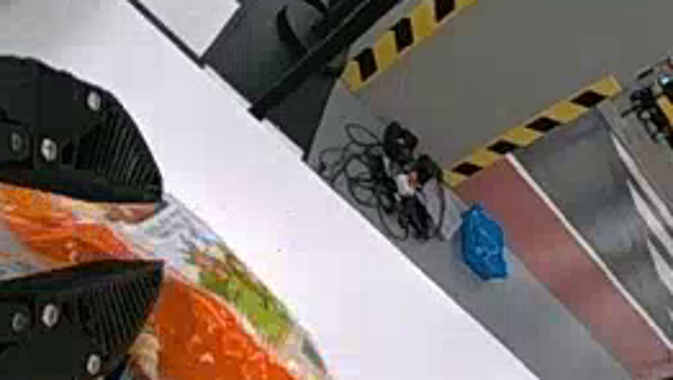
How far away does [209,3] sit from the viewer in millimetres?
1871

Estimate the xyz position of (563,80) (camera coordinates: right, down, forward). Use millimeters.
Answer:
(854, -408, 2123)

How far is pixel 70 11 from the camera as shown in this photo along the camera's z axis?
15.95 inches

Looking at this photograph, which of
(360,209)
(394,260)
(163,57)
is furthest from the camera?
(360,209)

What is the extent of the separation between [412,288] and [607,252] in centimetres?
398.2

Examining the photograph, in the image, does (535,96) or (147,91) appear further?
(535,96)

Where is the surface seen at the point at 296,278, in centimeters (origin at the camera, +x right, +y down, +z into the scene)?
(-3.3, 7.4, 45.7)

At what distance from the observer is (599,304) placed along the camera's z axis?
3.414m

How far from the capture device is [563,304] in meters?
2.966

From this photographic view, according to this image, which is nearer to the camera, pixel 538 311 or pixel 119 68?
pixel 119 68

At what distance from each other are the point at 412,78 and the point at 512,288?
108.9cm

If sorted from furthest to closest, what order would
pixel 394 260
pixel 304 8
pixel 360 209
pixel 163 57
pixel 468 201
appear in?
1. pixel 468 201
2. pixel 304 8
3. pixel 360 209
4. pixel 394 260
5. pixel 163 57

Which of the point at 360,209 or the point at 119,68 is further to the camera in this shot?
the point at 360,209

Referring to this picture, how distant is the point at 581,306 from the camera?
315.8cm

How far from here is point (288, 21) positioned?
2.136 meters

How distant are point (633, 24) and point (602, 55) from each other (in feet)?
0.444

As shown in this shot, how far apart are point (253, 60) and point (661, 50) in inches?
56.27

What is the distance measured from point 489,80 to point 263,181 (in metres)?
1.867

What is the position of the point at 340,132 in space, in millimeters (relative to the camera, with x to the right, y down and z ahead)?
(14, -211, 2087)

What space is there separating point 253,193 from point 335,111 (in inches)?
66.64

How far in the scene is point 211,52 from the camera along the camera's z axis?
5.767 feet

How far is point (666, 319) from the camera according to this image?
447.0cm

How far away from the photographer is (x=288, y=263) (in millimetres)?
458
